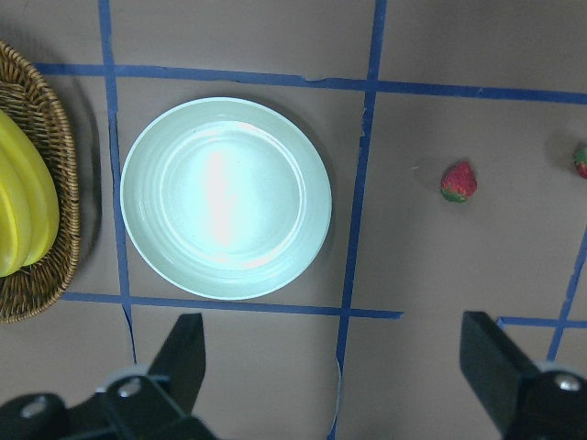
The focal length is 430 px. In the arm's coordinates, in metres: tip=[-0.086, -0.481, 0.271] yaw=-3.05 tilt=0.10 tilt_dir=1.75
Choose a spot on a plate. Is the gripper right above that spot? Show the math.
Plate: at (227, 199)
Spot straight below the gripper: (316, 179)
Offset right in the image ≈ -0.087 m
Offset up in the image ≈ -0.021 m
Image right, in the arm's axes = (cos(yaw), sin(yaw)) = (cos(-3.05), sin(-3.05)) = (-0.996, -0.091)
Image up, in the arm's axes = (-sin(yaw), cos(yaw)) = (0.091, -0.996)
Move = offset right * image right + offset up * image up = -0.087 * (-0.996, -0.091) + (-0.021) * (0.091, -0.996) = (0.085, 0.029) m
New position = tip + move = (-0.086, -0.481) + (0.085, 0.029) = (-0.001, -0.452) m
Distance to move = sqrt(0.085^2 + 0.029^2) = 0.090 m
Lined up (within 0.02 m)? 0.090 >= 0.02, so no
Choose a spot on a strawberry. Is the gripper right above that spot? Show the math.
Strawberry: at (459, 183)
Spot straight below the gripper: (316, 179)
Offset right in the image ≈ 0.131 m
Offset up in the image ≈ -0.005 m
Image right, in the arm's axes = (cos(yaw), sin(yaw)) = (cos(-3.05), sin(-3.05)) = (-0.996, -0.091)
Image up, in the arm's axes = (-sin(yaw), cos(yaw)) = (0.091, -0.996)
Move = offset right * image right + offset up * image up = 0.131 * (-0.996, -0.091) + (-0.005) * (0.091, -0.996) = (-0.131, -0.007) m
New position = tip + move = (-0.086, -0.481) + (-0.131, -0.007) = (-0.217, -0.488) m
Distance to move = sqrt((-0.131)^2 + (-0.007)^2) = 0.131 m
Lined up (within 0.02 m)? 0.131 >= 0.02, so no
